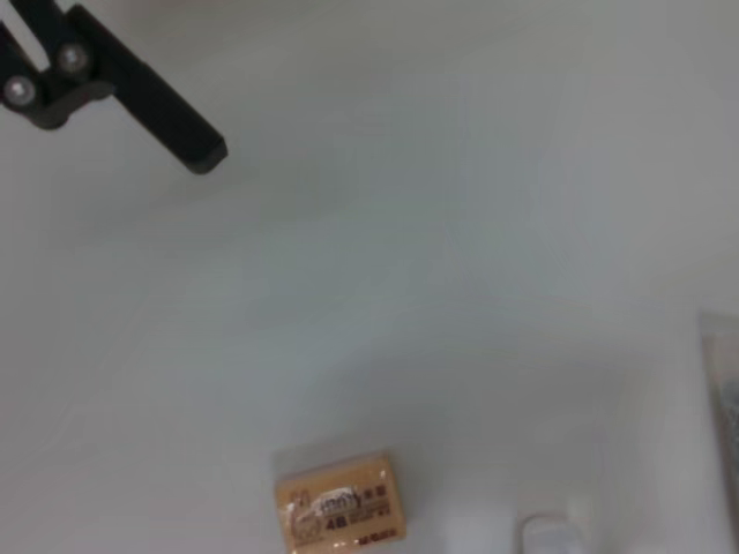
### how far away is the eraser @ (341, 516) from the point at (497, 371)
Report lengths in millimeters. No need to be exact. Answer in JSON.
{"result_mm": 60}

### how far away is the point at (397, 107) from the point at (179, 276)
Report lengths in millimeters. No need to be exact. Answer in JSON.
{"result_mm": 82}

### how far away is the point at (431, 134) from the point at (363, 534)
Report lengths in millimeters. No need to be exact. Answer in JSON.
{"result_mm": 116}

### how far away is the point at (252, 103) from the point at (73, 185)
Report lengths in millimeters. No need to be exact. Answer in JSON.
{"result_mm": 58}

